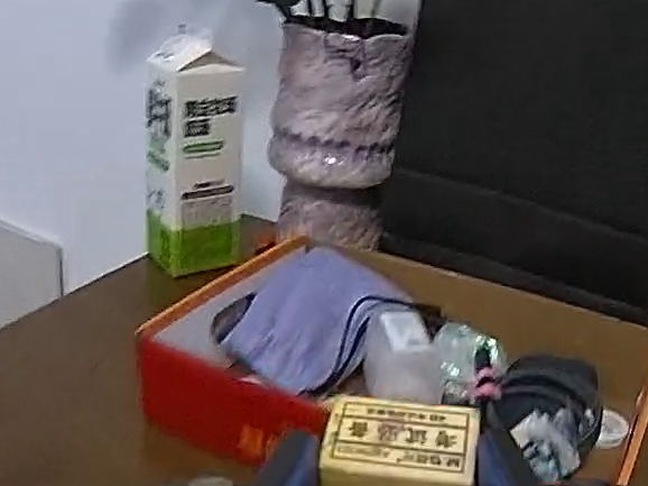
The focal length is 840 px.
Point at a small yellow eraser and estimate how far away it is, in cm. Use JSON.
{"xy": [385, 454], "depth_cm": 14.2}
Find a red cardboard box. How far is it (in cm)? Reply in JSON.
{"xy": [192, 393], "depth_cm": 53.3}
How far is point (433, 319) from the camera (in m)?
0.686
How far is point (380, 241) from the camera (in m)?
0.783
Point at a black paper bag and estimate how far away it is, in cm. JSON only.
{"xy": [553, 89], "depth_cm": 67.0}
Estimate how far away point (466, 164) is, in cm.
72.4
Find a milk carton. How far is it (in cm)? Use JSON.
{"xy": [192, 84], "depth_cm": 71.7}
